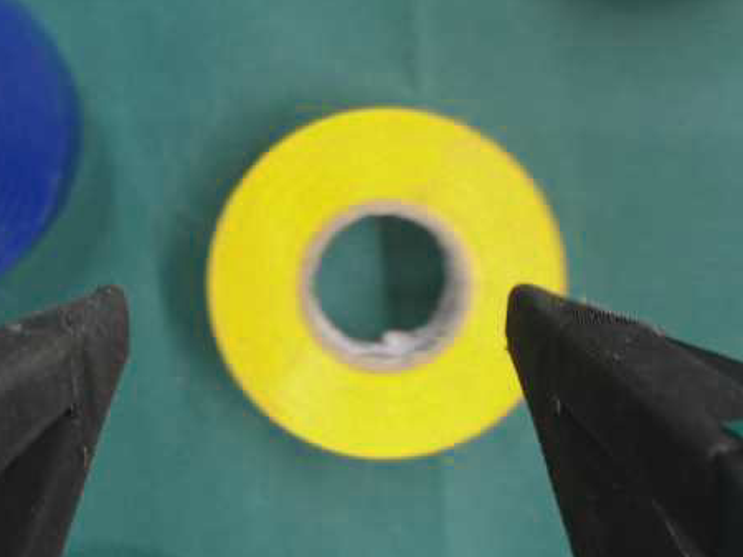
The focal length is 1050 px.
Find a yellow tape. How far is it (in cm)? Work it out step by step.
Location: (426, 390)
Opposite edges: (313, 441), (449, 120)
Span in the image = sqrt((449 - 313)^2 + (441 - 120)^2) = 349 px
True span: about 7.4 cm
Depth = focal length * true span / span in the image = 1050 * 7.4 / 349 = 22.3 cm
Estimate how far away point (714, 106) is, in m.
0.238
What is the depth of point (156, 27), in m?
0.233
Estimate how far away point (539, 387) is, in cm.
15.0
